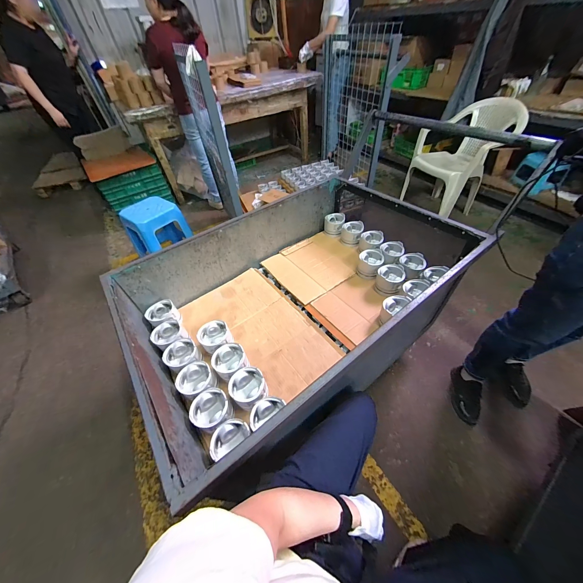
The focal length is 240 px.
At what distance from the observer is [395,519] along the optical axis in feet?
2.83

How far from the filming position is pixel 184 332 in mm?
879

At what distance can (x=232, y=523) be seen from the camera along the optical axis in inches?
9.62

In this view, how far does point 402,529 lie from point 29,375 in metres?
1.89

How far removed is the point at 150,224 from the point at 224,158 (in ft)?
1.99

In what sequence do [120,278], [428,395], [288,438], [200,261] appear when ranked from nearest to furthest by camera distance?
1. [288,438]
2. [120,278]
3. [200,261]
4. [428,395]

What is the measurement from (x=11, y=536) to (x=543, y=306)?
1950 millimetres

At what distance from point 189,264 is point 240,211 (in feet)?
2.21

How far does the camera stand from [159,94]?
192.8cm

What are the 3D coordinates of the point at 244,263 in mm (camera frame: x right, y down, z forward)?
(-224, -134, 1165)

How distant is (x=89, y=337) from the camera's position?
146.1cm

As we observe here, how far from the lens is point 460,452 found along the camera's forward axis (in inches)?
39.31

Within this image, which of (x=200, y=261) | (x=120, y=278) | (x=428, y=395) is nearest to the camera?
(x=120, y=278)

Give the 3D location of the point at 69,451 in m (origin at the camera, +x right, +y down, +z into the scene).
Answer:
(-0.949, 0.683, 1.046)

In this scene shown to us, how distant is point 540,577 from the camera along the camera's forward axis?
0.46 meters

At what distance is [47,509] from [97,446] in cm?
22.2

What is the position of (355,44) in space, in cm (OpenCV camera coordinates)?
(40.8, -157.8, 156.3)

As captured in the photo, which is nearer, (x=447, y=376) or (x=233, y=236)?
(x=233, y=236)

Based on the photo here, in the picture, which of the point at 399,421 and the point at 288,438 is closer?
the point at 288,438

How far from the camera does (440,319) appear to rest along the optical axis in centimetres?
138.6

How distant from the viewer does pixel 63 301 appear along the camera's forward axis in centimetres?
171.4

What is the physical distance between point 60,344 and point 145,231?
0.83m

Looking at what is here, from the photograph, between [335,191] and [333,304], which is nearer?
[333,304]
